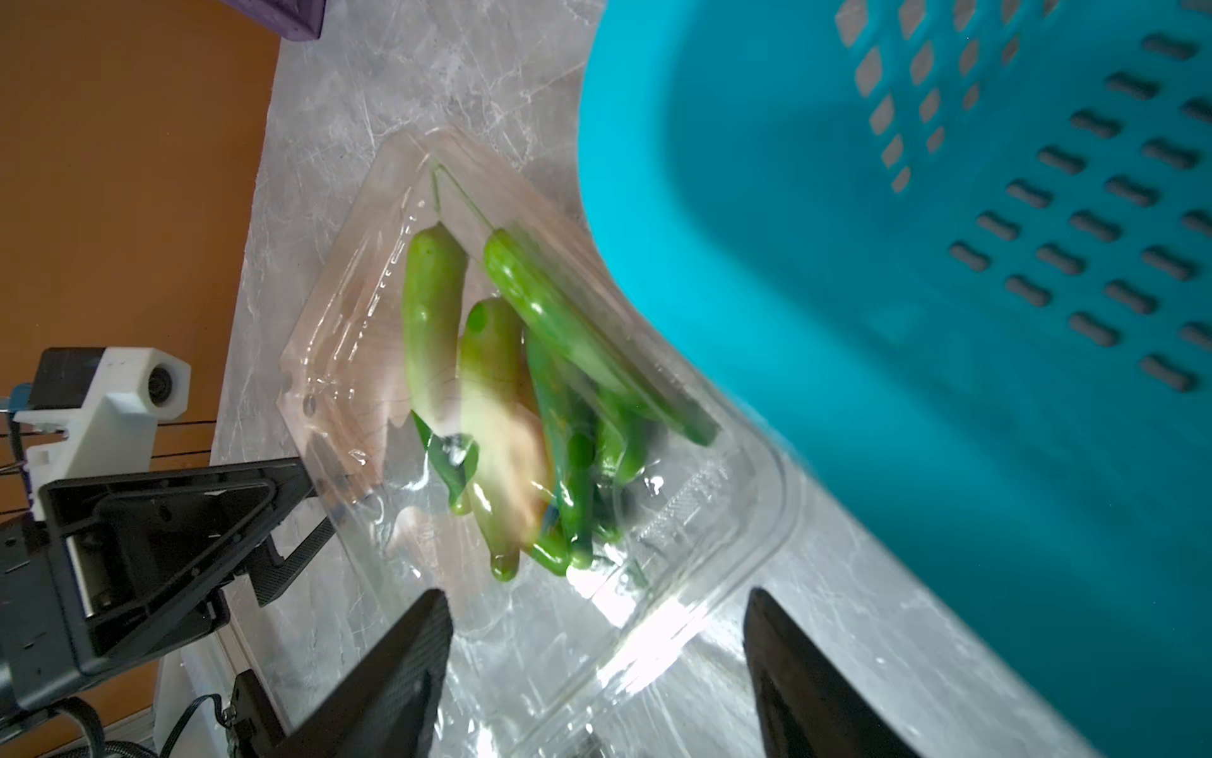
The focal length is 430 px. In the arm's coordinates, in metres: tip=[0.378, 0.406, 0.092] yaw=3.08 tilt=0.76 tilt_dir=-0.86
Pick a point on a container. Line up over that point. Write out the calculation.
Container: pixel (562, 643)
Spot straight below the gripper: (707, 528)
Gap right in the image: about -0.068 m
Gap up in the image: about -0.059 m
Image right, in the arm's axes = (cos(yaw), sin(yaw)) = (cos(3.08), sin(3.08)) = (-0.998, 0.062)
Image up, in the arm's axes = (-sin(yaw), cos(yaw)) = (-0.062, -0.998)
Move = gap right * image right + gap up * image up = -0.068 * (-0.998, 0.062) + (-0.059) * (-0.062, -0.998) = (0.072, 0.055) m
Goal = tip + move = (0.378, 0.406) + (0.072, 0.055) = (0.450, 0.461) m
Length of the move = sqrt(0.072^2 + 0.055^2) = 0.091 m
Lined up already (within 0.02 m)? 0.091 >= 0.02, so no
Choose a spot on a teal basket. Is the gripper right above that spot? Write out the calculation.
Teal basket: pixel (995, 219)
Spot straight below the gripper: (707, 528)
Gap right in the image: about 0.081 m
Gap up in the image: about 0.090 m
Image right, in the arm's axes = (cos(yaw), sin(yaw)) = (cos(3.08), sin(3.08)) = (-0.998, 0.062)
Image up, in the arm's axes = (-sin(yaw), cos(yaw)) = (-0.062, -0.998)
Move = gap right * image right + gap up * image up = 0.081 * (-0.998, 0.062) + 0.090 * (-0.062, -0.998) = (-0.086, -0.085) m
Goal = tip + move = (0.378, 0.406) + (-0.086, -0.085) = (0.292, 0.321) m
Length of the move = sqrt((-0.086)^2 + (-0.085)^2) = 0.121 m
Lined up (within 0.02 m)? 0.121 >= 0.02, so no
